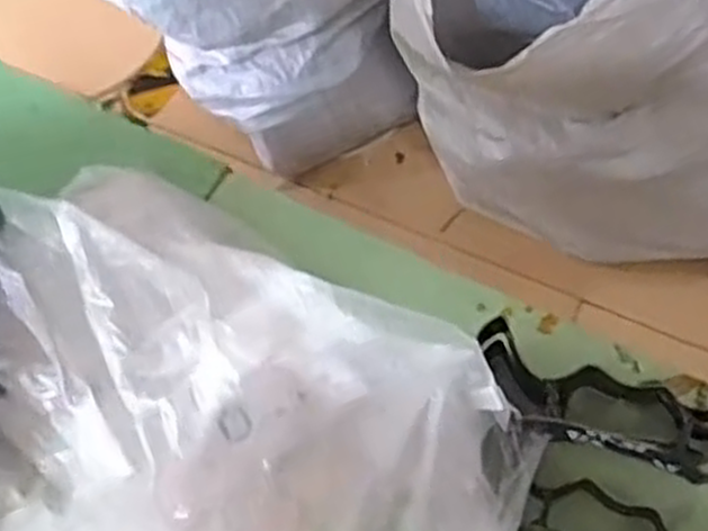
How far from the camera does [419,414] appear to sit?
2.040 feet

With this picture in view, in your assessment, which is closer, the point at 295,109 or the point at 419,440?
the point at 419,440

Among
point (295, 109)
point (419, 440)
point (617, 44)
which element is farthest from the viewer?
point (295, 109)

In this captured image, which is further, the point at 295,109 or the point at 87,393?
the point at 295,109

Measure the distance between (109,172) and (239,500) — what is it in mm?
306

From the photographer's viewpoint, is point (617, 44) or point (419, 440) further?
point (617, 44)

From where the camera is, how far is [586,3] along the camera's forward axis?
111.7 cm

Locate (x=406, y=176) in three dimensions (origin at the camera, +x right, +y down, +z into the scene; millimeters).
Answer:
(104, -171, 1672)

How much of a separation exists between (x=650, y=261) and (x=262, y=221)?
0.907 meters

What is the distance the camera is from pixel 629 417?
0.651 metres

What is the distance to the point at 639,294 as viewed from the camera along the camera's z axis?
1474mm

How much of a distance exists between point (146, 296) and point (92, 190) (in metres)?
0.136

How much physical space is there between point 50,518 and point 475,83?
34.48 inches

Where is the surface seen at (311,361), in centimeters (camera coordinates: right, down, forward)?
(-2.8, 7.0, 68.0)

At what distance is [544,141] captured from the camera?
1349mm

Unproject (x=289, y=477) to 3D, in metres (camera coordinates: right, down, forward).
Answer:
(-0.041, 0.146, 0.653)

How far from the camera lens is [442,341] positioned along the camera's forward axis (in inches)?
24.60

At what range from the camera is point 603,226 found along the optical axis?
4.724 ft

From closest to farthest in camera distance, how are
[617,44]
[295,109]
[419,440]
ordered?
[419,440], [617,44], [295,109]

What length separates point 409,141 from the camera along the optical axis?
1.655m

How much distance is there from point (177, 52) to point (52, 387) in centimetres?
100.1

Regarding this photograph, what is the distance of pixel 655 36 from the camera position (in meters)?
1.148

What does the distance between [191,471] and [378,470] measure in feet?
0.428
